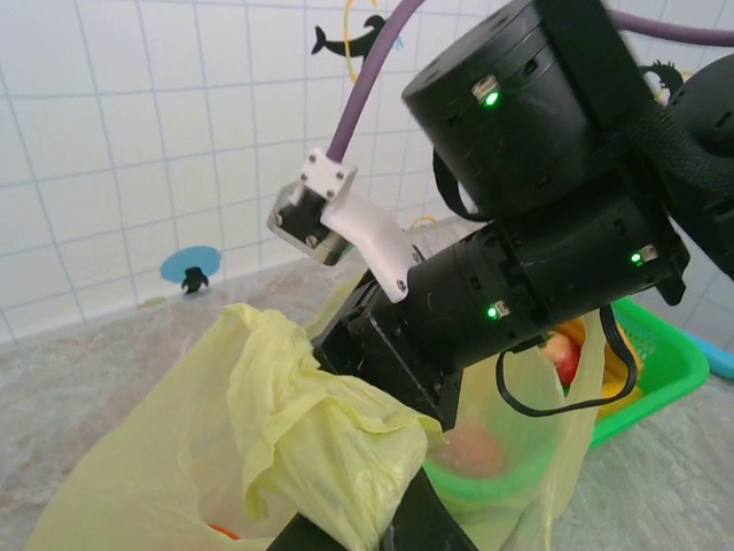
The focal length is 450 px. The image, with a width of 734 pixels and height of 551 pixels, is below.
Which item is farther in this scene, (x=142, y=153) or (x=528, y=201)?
(x=142, y=153)

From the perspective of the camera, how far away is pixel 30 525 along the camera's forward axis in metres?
0.38

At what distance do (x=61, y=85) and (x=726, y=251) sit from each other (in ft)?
1.93

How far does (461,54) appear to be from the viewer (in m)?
0.15

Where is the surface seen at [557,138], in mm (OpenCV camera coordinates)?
(64, -47, 150)

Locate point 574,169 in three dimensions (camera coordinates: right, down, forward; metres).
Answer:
(0.072, -0.037, 0.154)

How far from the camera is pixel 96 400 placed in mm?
487

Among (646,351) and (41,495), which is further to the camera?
(646,351)

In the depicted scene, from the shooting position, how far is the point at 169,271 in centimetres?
65.5

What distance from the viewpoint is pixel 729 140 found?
14.9 cm

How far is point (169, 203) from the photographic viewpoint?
0.61 meters

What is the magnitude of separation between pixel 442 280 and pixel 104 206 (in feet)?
1.70

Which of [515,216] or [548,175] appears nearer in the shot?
[548,175]

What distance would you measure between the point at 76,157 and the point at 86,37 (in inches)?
5.13

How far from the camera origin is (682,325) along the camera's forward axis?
737 millimetres

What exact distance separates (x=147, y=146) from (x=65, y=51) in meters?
0.12

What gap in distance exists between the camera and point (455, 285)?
0.20 m

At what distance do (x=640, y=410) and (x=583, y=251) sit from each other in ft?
1.08

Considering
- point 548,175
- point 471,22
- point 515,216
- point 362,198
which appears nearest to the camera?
point 548,175

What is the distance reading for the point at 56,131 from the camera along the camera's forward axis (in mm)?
493

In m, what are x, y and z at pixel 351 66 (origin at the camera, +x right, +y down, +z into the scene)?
(-0.021, -0.316, 0.668)

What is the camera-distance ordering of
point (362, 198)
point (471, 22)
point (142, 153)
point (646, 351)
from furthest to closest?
point (471, 22) > point (142, 153) > point (646, 351) > point (362, 198)

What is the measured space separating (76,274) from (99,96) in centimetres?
22.8
